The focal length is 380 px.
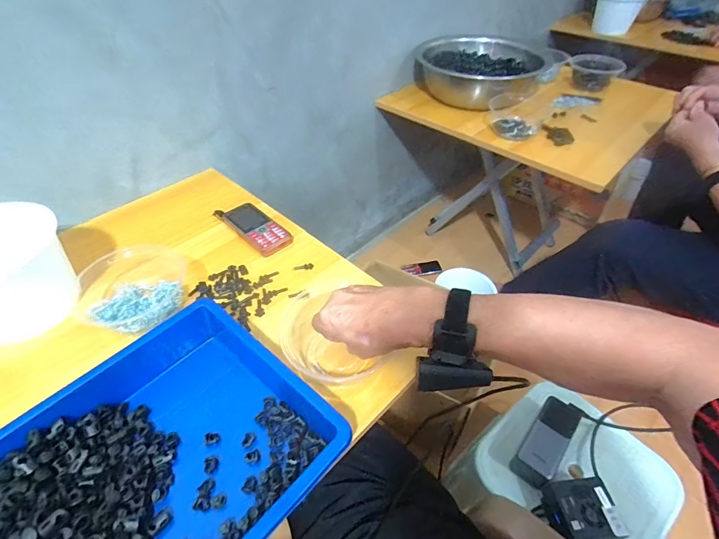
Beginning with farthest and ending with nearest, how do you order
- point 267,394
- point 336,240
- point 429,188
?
point 429,188 > point 336,240 > point 267,394

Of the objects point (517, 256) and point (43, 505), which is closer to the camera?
point (43, 505)

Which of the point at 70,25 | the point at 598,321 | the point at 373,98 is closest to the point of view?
the point at 598,321

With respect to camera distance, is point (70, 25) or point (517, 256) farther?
point (517, 256)

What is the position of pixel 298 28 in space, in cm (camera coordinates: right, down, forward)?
(-12.4, -49.1, 77.8)

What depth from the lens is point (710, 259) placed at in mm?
700

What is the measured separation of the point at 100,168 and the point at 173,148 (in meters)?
0.13

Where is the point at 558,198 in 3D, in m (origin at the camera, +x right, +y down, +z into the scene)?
(0.792, -0.282, 1.526)

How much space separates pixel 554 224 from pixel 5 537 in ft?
4.86

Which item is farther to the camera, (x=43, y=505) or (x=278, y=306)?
(x=278, y=306)

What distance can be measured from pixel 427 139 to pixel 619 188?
952mm

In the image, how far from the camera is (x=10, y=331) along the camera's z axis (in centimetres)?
48.0

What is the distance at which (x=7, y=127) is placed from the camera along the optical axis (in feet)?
1.76

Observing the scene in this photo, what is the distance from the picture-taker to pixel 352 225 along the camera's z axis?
48.92 inches

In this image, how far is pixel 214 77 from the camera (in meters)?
0.70

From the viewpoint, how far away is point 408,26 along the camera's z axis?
1020 millimetres

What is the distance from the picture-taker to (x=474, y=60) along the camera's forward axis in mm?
1103

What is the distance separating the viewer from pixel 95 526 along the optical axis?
12.56 inches

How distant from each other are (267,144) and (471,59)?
66.7cm

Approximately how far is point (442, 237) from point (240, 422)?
3.502 ft

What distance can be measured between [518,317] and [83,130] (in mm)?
677

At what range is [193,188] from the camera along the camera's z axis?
0.75 m

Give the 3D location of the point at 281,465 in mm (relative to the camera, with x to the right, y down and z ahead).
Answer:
(-76, 192, 373)
